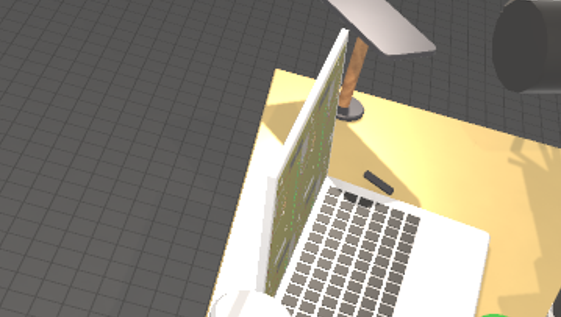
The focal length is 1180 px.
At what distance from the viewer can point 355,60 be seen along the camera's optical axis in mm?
1480

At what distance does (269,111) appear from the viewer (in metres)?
1.48

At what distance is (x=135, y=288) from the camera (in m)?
2.43

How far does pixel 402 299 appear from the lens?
1.23m

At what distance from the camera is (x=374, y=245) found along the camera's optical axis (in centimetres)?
128.8

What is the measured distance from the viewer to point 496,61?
4.423 feet

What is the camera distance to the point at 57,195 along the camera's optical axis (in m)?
2.62

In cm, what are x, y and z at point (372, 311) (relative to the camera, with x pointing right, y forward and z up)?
(9.4, 119.9, -15.6)

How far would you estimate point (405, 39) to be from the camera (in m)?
1.42

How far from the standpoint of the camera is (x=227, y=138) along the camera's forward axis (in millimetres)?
2957
